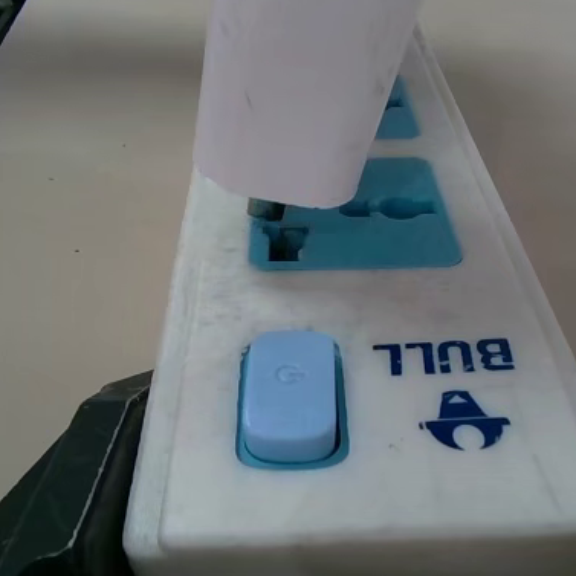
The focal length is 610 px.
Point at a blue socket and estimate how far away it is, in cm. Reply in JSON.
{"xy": [353, 232], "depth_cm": 9.4}
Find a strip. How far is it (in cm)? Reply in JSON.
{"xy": [361, 362], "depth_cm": 7.5}
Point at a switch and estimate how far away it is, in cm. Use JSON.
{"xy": [288, 398], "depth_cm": 6.8}
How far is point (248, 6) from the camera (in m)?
0.07
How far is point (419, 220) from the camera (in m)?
0.10
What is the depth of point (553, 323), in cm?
8.0
